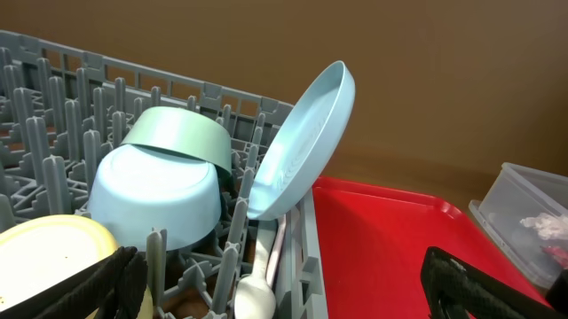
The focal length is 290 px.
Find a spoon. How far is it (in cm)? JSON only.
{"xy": [257, 288], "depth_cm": 21.9}
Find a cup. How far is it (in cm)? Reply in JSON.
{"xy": [49, 257], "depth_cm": 12.7}
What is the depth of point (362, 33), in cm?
53.6
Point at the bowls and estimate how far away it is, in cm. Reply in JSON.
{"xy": [160, 191], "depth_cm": 22.6}
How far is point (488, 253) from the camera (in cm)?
41.7
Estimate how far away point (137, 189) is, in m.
0.221
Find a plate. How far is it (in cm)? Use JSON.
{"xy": [302, 137], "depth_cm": 35.7}
